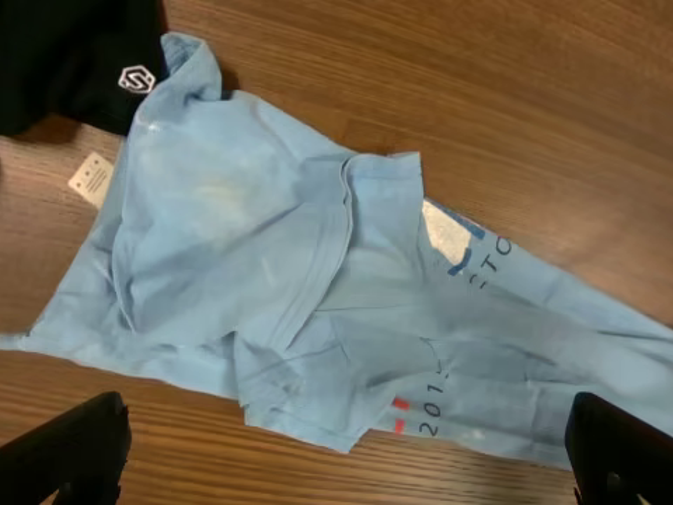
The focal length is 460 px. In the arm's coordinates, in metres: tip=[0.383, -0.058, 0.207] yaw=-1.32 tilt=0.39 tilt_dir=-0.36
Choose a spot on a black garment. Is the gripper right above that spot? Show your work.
Black garment: pixel (11, 61)
Where the gripper would land: (276, 264)
Offset right in the image ≈ -0.132 m
Offset up in the image ≈ 0.109 m
Image right, in the arm's axes = (cos(yaw), sin(yaw)) = (cos(-1.32), sin(-1.32)) = (0.248, -0.969)
Image up, in the arm's axes = (-sin(yaw), cos(yaw)) = (0.969, 0.248)
Move = offset right × image right + offset up × image up = -0.132 × (0.248, -0.969) + 0.109 × (0.969, 0.248) = (0.073, 0.155) m
New position = tip + move = (0.383, -0.058) + (0.073, 0.155) = (0.456, 0.097) m
Distance to move = √(0.073² + 0.155²) = 0.171 m
Lined up (within 0.02 m)? 0.171 ≥ 0.02, so no
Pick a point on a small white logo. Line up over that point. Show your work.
Small white logo: pixel (136, 82)
Where the gripper would land: (276, 264)
Offset right in the image ≈ -0.078 m
Offset up in the image ≈ 0.107 m
Image right, in the arm's axes = (cos(yaw), sin(yaw)) = (cos(-1.32), sin(-1.32)) = (0.248, -0.969)
Image up, in the arm's axes = (-sin(yaw), cos(yaw)) = (0.969, 0.248)
Move = offset right × image right + offset up × image up = -0.078 × (0.248, -0.969) + 0.107 × (0.969, 0.248) = (0.084, 0.102) m
New position = tip + move = (0.383, -0.058) + (0.084, 0.102) = (0.467, 0.044) m
Distance to move = √(0.084² + 0.102²) = 0.132 m
Lined up to begin with (within 0.02 m)? 0.132 ≥ 0.02, so no
